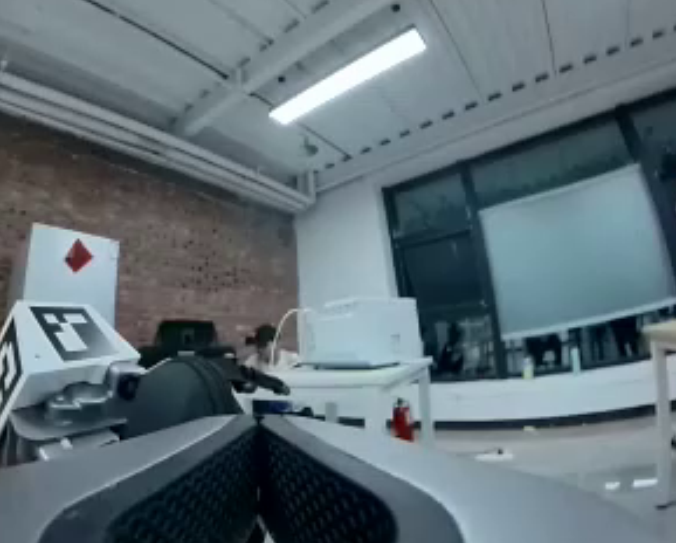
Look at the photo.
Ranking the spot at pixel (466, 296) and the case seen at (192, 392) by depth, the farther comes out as the spot at pixel (466, 296).
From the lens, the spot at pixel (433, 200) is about 12 ft away.
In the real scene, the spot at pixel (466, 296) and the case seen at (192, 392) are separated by 12 ft, point to point.
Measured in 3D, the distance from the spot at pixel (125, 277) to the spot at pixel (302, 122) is 7 ft.
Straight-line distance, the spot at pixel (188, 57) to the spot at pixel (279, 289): 8 ft.
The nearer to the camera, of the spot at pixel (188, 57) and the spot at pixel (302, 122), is the spot at pixel (188, 57).
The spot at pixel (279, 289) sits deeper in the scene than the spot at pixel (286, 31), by 6 ft.
